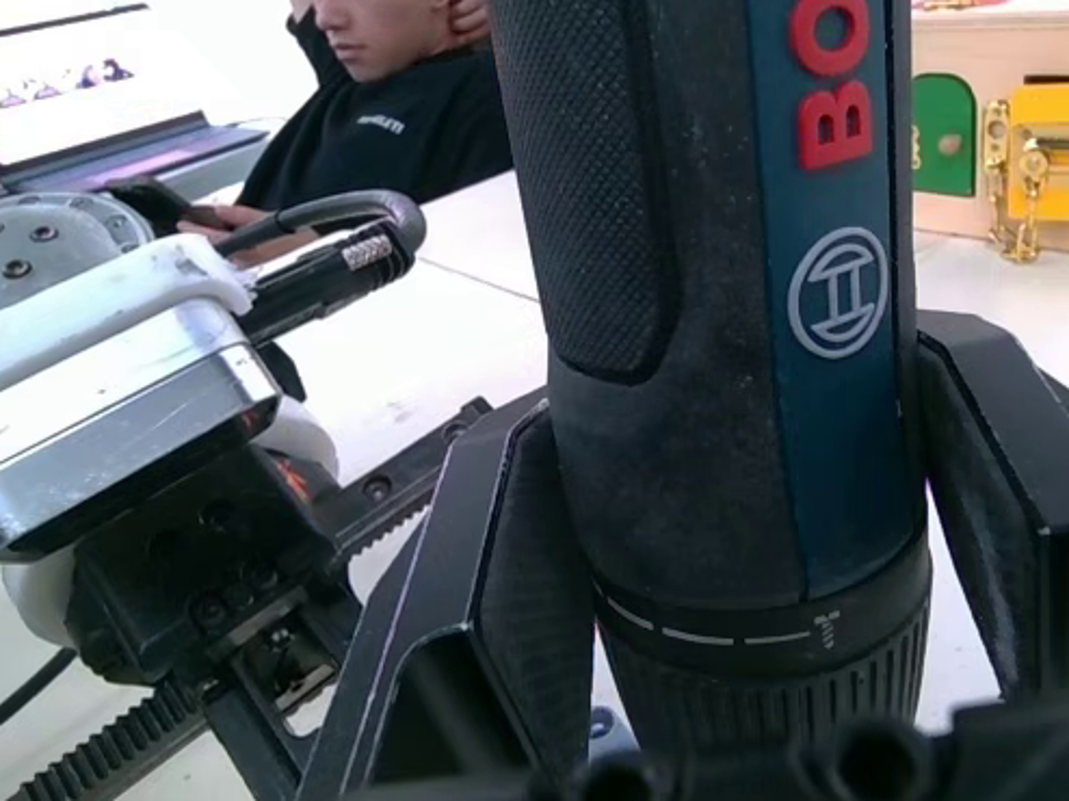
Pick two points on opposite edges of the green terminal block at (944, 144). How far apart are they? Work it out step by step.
Actual size ≈ 6.2 cm
Opposite edges: (944, 74), (944, 193)
Size in pixels = 193 - 74 = 119 px
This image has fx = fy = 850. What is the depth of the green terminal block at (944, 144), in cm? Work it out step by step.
Depth = focal length · actual size / size in pixels = 850 · 6.2 / 119 = 44.3 cm
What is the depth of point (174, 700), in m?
0.139
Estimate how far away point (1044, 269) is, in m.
0.419
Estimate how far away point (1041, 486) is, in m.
0.062
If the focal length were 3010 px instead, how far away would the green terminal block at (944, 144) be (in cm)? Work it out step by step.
Depth = focal length · actual size / size in pixels = 3010 · 6.2 / 119 = 156.8 cm
